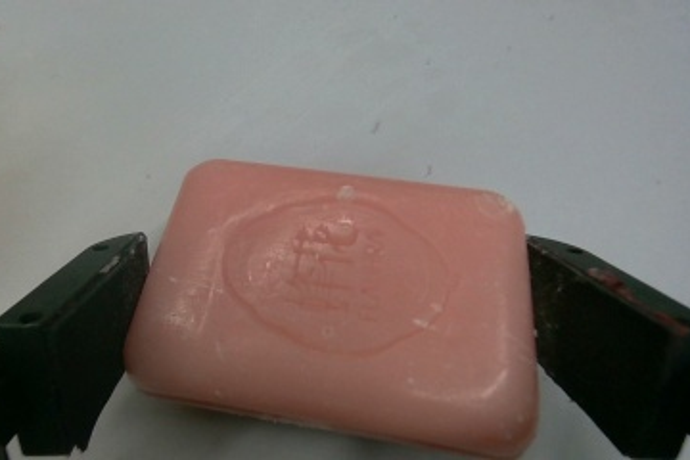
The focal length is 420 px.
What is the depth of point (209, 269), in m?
0.079
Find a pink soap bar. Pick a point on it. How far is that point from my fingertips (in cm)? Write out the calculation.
Where the fingertips would meet: at (325, 257), depth ≈ 11.4 cm
Pink soap bar: at (334, 299), depth ≈ 7.4 cm
Forward = object depth − fingertip depth = 7.4 − 11.4 = -4.0 cm
Right of the fingertips ≈ -0.2 cm
Down from the fingertips ≈ 0.5 cm
Total distance = √(forward² + right² + down²) = √((-4.0)² + (-0.2)² + 0.5²) = 4.0 cm
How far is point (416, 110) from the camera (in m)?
0.136
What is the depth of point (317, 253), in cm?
7.8
